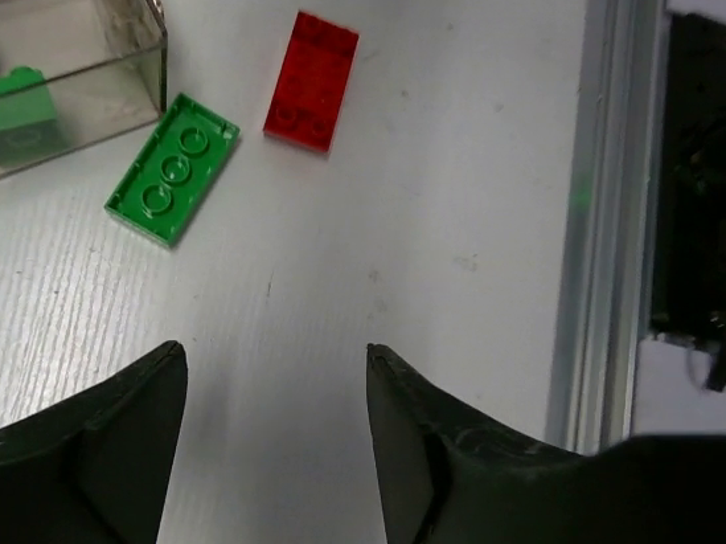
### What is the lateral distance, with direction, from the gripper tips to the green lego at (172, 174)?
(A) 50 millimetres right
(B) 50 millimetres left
B

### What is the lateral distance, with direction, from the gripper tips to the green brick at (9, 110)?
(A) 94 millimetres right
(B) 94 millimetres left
B

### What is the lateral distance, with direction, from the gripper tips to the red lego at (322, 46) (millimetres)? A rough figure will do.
18 millimetres right

